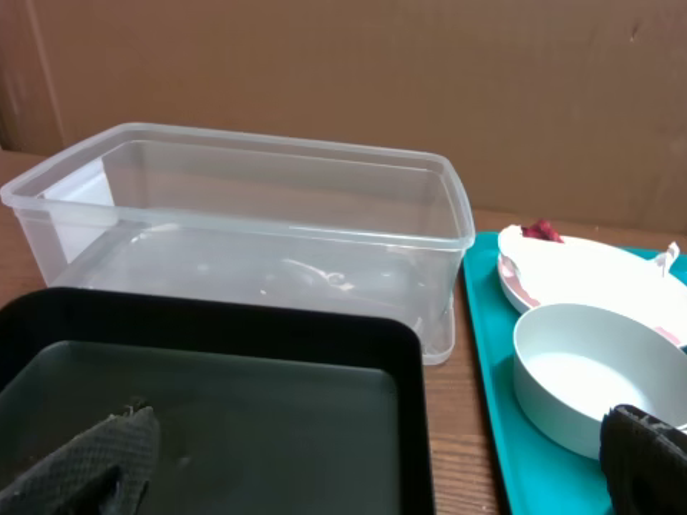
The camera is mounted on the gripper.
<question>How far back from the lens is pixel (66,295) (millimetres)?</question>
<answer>Around 332 millimetres.</answer>
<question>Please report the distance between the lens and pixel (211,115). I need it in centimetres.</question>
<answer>Somewhere near 62.0 centimetres.</answer>
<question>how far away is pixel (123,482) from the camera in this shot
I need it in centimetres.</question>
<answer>It's 8.7 centimetres away.</answer>
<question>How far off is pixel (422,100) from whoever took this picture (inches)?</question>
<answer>I'd say 21.9 inches.</answer>
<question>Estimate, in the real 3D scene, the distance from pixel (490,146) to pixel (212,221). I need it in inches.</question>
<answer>Best guess: 15.6 inches.</answer>
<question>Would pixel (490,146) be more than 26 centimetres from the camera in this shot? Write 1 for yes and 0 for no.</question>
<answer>1</answer>
